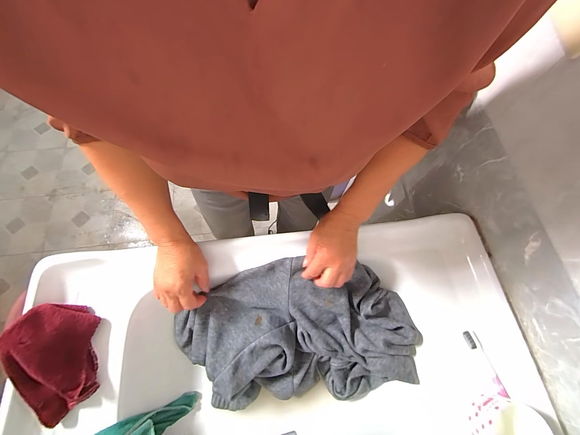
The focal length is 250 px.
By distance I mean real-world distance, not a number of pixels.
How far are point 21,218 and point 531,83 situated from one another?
1.95 m

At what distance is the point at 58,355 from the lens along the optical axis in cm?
36.9

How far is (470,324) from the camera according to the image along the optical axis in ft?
1.50

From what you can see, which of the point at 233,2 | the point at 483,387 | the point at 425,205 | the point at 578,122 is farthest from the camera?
the point at 425,205

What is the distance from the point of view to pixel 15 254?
3.897 feet

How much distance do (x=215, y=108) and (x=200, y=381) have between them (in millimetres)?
519

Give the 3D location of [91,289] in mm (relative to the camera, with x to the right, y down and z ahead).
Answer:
(-363, 131, 459)

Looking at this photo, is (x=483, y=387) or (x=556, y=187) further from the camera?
(x=483, y=387)

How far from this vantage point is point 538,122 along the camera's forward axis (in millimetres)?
374

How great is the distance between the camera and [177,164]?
8.33 inches

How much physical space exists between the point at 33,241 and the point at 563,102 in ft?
6.17

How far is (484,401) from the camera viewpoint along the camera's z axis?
377 mm

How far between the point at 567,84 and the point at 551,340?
371 millimetres

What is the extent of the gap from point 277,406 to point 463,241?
0.48 metres

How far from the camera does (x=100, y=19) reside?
0.15 metres

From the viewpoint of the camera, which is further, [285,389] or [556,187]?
[285,389]

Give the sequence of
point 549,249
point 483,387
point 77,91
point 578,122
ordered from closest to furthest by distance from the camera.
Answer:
point 77,91 < point 578,122 < point 549,249 < point 483,387

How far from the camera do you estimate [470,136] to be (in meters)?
0.49

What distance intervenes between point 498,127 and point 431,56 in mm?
372

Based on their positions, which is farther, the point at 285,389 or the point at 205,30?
the point at 285,389

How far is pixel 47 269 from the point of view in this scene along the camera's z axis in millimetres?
416

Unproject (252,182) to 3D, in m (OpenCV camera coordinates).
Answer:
(-0.036, -0.033, 0.238)

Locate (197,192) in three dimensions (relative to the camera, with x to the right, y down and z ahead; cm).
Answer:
(-21.3, -5.8, 57.8)
